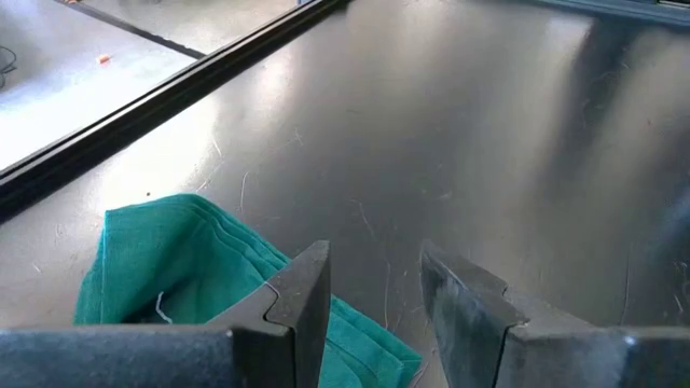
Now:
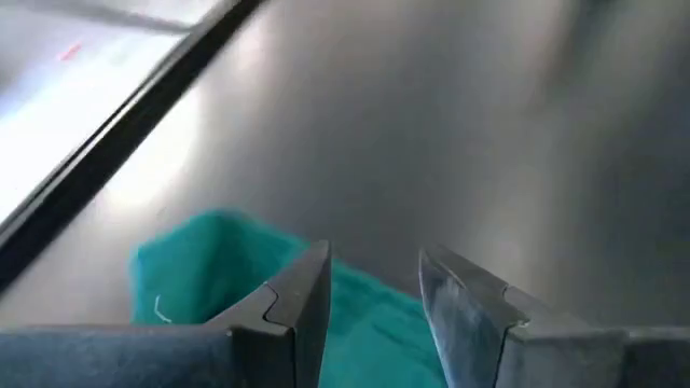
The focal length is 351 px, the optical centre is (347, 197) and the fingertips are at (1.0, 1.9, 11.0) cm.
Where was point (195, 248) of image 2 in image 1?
[162, 226]
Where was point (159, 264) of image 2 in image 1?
[123, 233]
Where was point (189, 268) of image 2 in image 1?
[152, 242]
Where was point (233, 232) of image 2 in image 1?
[202, 217]
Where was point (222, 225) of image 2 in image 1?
[193, 209]
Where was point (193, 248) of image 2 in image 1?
[160, 226]
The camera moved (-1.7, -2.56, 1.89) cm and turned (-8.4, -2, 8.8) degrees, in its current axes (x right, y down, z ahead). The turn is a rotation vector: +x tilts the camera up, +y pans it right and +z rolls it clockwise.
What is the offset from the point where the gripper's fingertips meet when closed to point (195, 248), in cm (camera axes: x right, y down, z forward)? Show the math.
Same point in image 1: (162, 226)
Lens distortion: small
With the camera's turn undone = (162, 226) rotated by (8.4, 2, -8.8) degrees = (181, 201)
Shift in y = 201 - 248 = -47 px
Pixels from centre = 201 - 197 = 4 px
Depth = (focal length · move down - pixels from centre · move ahead) / shift = (351 · (-2.56) - 4 · 1.89) / (-47) = (-898.56 - 7.56) / (-47) = -906.12 / (-47) = 19.3 cm
Right of the camera = (x - centre x) · depth / focal length = (195 - 347) · 19.3 / 351 = -8.4 cm
Down from the camera = (y - centre y) · depth / focal length = (248 - 197) · 19.3 / 351 = 2.8 cm
Offset = (right, down, depth) - fingertips = (-8.4, 2.8, 19.3) - (1.0, 1.9, 11.0) = (-9.4, 0.9, 8.3) cm
If I closed now, would that point be between the fingertips? no
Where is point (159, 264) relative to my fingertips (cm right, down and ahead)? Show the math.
Same point in image 1: (123, 233)
Lens distortion: small
With the camera's turn undone = (123, 233) rotated by (8.4, 2, -8.8) degrees = (146, 213)
Shift in y = 213 - 264 = -51 px
Pixels from centre = 213 - 197 = 16 px
Depth = (focal length · move down - pixels from centre · move ahead) / shift = (351 · (-2.56) - 16 · 1.89) / (-51) = (-898.56 - 30.24) / (-51) = -928.8 / (-51) = 18.2 cm
Right of the camera ≈ -9.9 cm
Down from the camera ≈ 3.5 cm
Offset = (right, down, depth) - fingertips = (-9.9, 3.5, 18.2) - (1.0, 1.9, 11.0) = (-10.9, 1.6, 7.2) cm
If I closed now, would that point be between the fingertips? no
